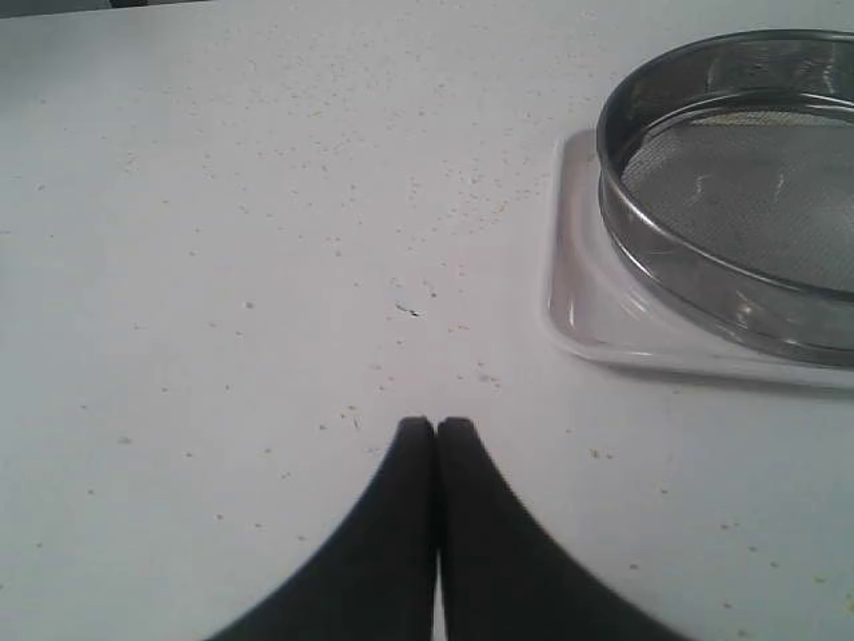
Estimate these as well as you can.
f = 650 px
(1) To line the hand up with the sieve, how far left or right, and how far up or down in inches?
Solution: right: 7.1 inches and up: 0.1 inches
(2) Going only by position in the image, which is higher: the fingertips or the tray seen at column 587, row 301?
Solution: the tray seen at column 587, row 301
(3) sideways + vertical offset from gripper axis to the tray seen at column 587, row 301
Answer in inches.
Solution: right: 3.1 inches and down: 1.8 inches
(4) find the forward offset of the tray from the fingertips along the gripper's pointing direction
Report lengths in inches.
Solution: approx. 7.9 inches
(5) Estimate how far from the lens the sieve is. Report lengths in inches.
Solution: approx. 14.7 inches
